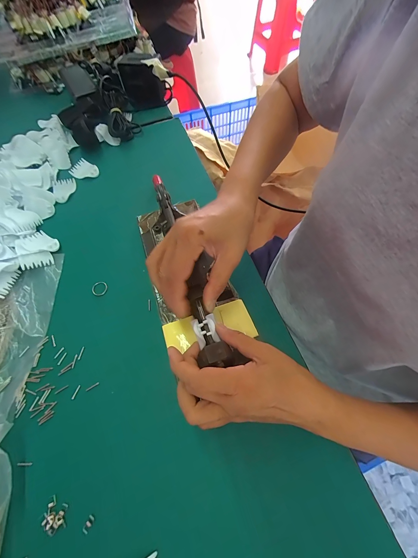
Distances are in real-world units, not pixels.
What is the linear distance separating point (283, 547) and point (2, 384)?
0.347 m

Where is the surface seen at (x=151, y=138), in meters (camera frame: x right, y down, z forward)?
(-0.113, -0.278, 0.491)

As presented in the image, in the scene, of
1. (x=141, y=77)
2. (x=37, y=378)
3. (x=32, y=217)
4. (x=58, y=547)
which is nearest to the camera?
(x=58, y=547)

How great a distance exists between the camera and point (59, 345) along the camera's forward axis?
1.025 ft

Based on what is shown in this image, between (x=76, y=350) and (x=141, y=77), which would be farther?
(x=141, y=77)

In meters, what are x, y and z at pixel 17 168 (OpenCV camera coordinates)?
(-0.323, -0.186, 0.419)

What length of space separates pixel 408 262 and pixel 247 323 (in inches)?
6.81

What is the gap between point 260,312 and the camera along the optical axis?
1.054ft

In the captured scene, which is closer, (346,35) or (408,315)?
(408,315)

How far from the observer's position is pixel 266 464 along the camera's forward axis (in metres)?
0.275

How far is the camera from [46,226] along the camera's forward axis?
1.304 ft

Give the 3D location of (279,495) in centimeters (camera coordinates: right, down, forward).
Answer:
(7.5, 22.8, 26.2)

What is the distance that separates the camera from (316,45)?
10.57 inches

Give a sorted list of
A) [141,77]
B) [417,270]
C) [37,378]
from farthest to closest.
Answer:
[141,77] → [37,378] → [417,270]

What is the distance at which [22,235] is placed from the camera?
369 mm

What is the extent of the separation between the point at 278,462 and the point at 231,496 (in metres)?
0.061

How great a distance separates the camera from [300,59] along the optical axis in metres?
0.290

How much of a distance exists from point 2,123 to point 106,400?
0.704m

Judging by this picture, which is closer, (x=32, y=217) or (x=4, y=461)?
(x=4, y=461)

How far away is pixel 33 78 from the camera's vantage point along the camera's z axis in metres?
0.561

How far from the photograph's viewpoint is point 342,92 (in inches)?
10.51

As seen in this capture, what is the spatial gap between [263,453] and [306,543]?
0.257ft

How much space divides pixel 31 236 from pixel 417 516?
3.876ft
